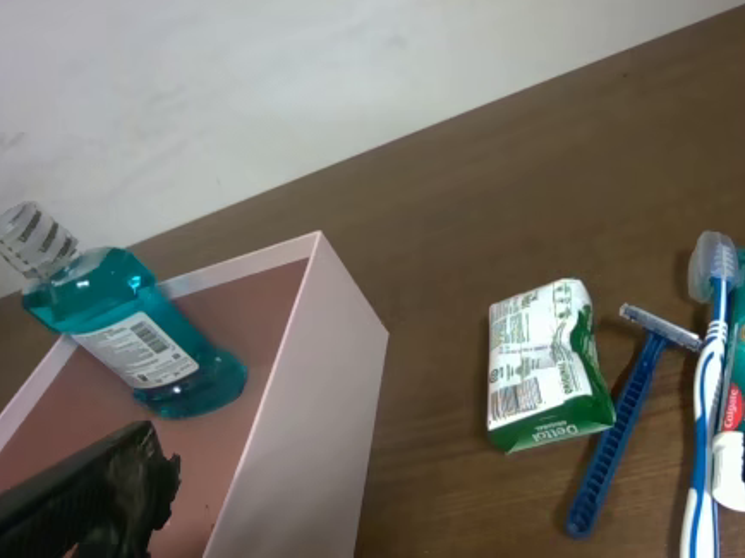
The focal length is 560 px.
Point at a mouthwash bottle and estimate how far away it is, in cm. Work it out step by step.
Location: (95, 297)
Endpoints: (0, 217), (229, 403)
Span in the image = √((229 − 0)² + (403 − 217)²) = 295 px
Actual span ≈ 17.5 cm
Distance from the camera = focal length × actual span ÷ span in the image = 560 × 17.5 ÷ 295 = 33.2 cm
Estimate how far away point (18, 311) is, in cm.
70.3
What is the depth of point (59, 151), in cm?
64.4
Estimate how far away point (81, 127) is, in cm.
62.7
